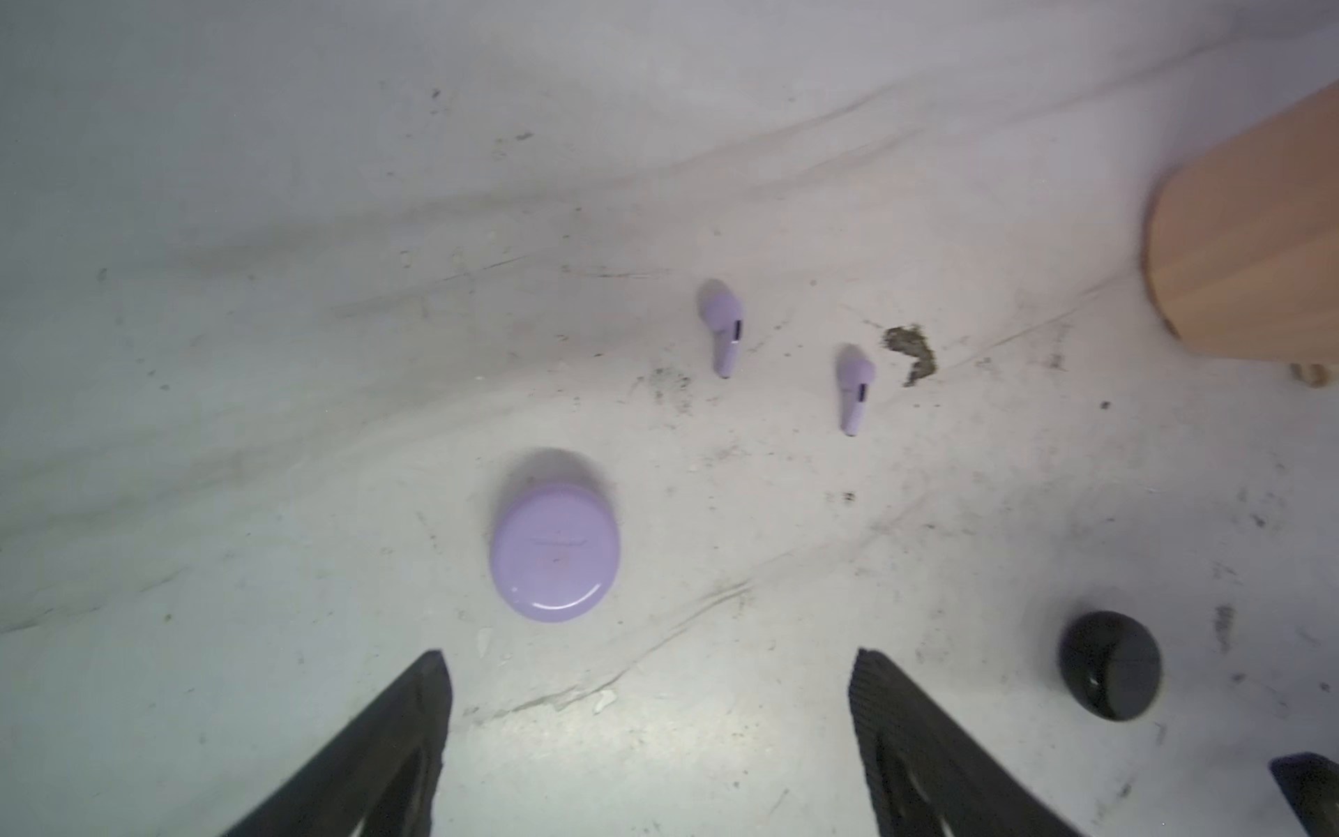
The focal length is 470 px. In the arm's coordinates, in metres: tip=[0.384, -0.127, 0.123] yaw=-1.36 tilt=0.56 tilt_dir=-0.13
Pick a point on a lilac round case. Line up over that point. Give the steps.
Lilac round case: pixel (555, 538)
Where the gripper would land: (605, 567)
Gap right in the picture ≈ -0.019 m
Gap up in the picture ≈ 0.012 m
Picture right, in the arm's axes = (cos(yaw), sin(yaw)) = (cos(-1.36), sin(-1.36)) = (0.209, -0.978)
Picture up, in the arm's axes = (-sin(yaw), cos(yaw)) = (0.978, 0.209)
Move = gap right × picture right + gap up × picture up = -0.019 × (0.209, -0.978) + 0.012 × (0.978, 0.209) = (0.008, 0.021) m
New position = tip + move = (0.384, -0.127) + (0.008, 0.021) = (0.392, -0.106) m
Distance to move = √(0.008² + 0.021²) = 0.022 m
Lined up to begin with (within 0.02 m)? 0.022 ≥ 0.02, so no
